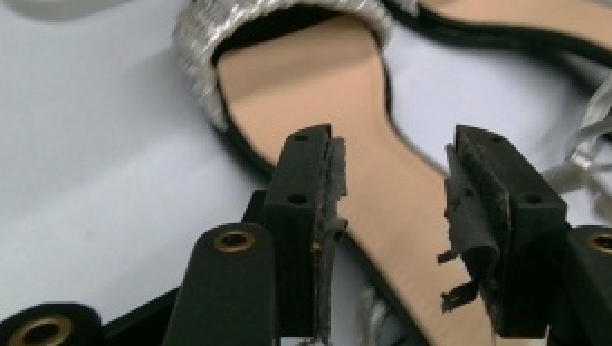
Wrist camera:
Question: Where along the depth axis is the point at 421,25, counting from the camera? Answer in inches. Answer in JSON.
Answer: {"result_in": 9.9}

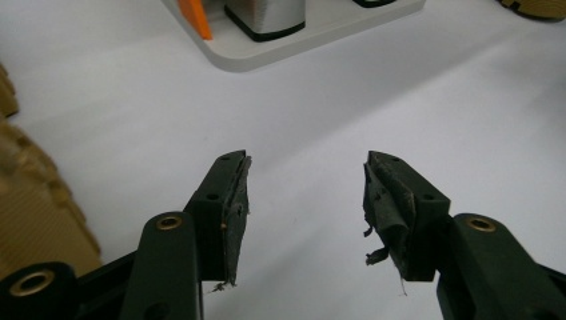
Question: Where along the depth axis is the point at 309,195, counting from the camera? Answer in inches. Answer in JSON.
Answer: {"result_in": 6.5}

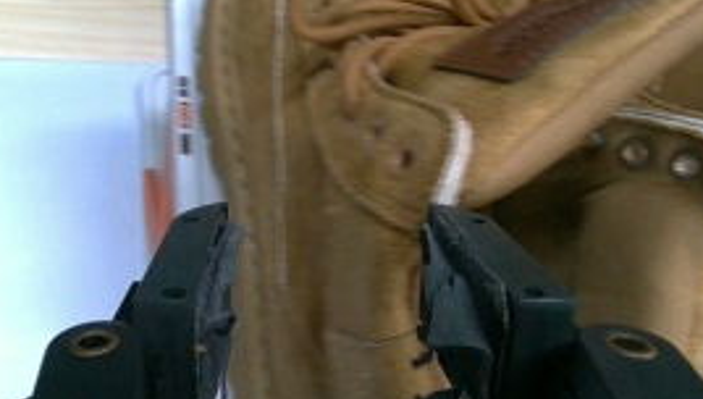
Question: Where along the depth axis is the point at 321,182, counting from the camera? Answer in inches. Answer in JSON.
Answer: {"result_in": 6.4}

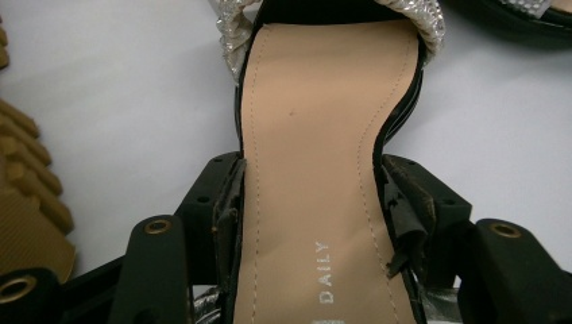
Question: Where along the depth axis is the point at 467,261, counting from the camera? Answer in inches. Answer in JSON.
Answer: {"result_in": 2.6}

